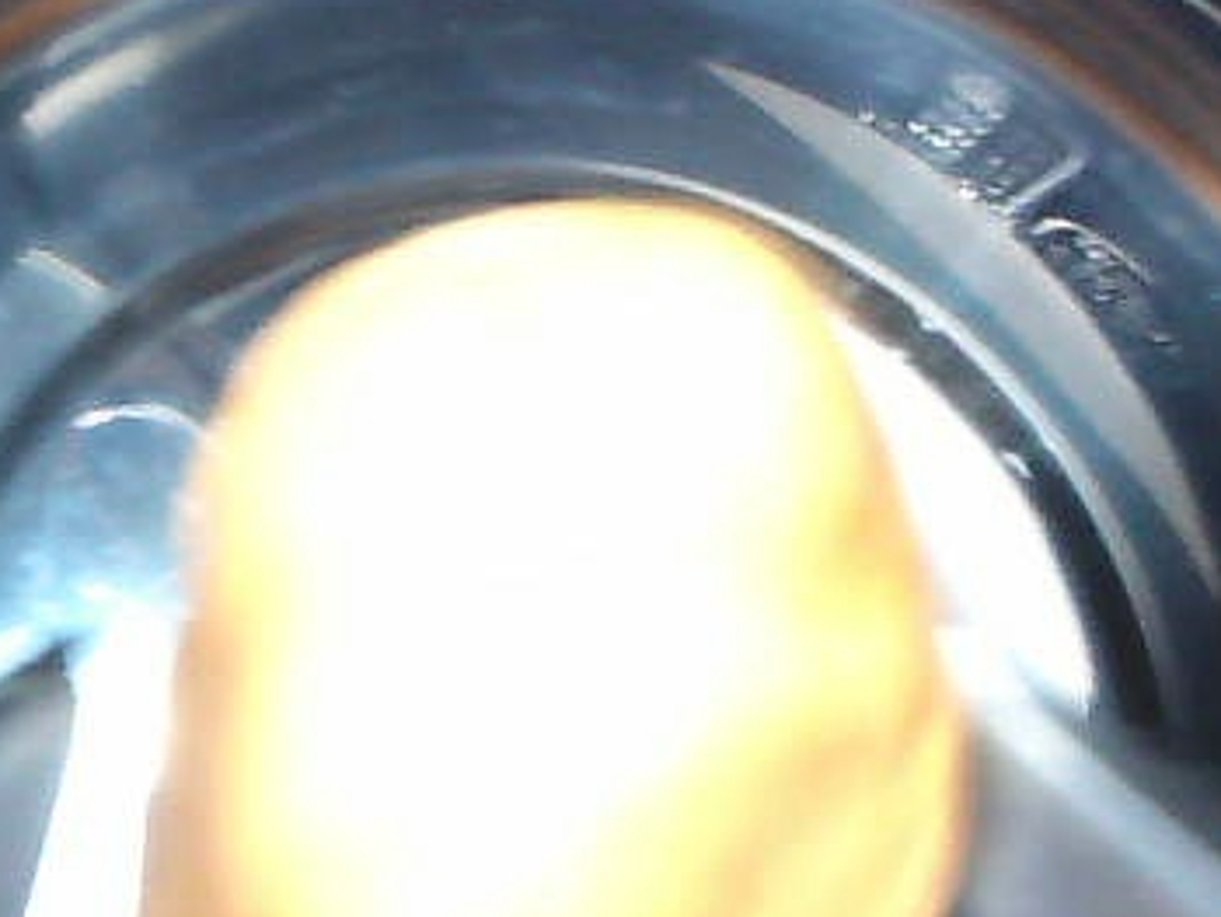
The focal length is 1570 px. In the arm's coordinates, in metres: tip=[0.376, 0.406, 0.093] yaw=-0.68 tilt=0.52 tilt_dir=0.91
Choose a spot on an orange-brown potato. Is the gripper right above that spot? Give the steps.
Orange-brown potato: pixel (556, 685)
Going straight down, the gripper lands at: (511, 667)
Error right in the image ≈ 0.003 m
Error up in the image ≈ 0.001 m
Image right, in the arm's axes = (cos(yaw), sin(yaw)) = (cos(-0.68), sin(-0.68)) = (0.778, -0.629)
Image up, in the arm's axes = (-sin(yaw), cos(yaw)) = (0.629, 0.778)
Move = error right × image right + error up × image up = 0.003 × (0.778, -0.629) + 0.001 × (0.629, 0.778) = (0.003, -0.001) m
New position = tip + move = (0.376, 0.406) + (0.003, -0.001) = (0.379, 0.405) m
Length of the move = √(0.003² + (-0.001)²) = 0.003 m
Lined up (within 0.02 m)? 0.003 < 0.02, so yes
